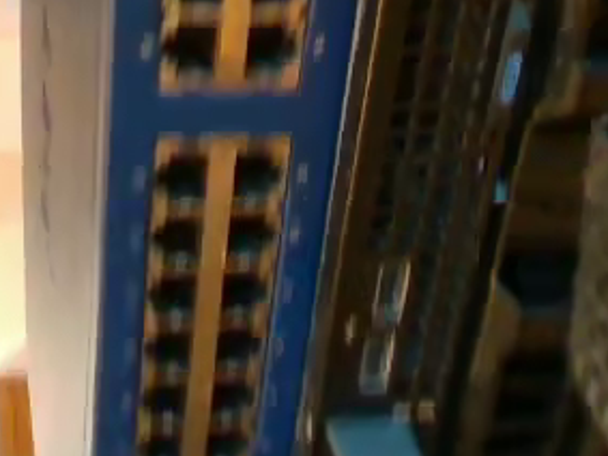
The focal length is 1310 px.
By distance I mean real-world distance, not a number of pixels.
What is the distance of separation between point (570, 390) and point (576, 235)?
39mm

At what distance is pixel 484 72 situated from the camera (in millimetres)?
248

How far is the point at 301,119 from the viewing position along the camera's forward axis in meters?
0.251

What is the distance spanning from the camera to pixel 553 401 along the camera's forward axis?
0.295 metres

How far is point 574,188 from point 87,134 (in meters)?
0.100

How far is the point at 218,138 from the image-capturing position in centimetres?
25.1

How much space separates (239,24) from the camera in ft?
0.778

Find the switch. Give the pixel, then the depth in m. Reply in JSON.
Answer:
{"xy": [233, 155], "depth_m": 0.253}

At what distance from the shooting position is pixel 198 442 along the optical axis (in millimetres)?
295

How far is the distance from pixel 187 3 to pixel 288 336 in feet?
0.264

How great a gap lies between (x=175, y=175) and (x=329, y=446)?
0.248 feet

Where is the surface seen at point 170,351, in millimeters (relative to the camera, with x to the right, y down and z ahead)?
(-28, 26, 279)

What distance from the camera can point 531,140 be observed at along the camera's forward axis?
0.846ft

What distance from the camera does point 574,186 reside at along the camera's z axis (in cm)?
26.7

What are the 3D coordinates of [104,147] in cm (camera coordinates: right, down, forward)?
(-3.8, -1.5, 24.9)
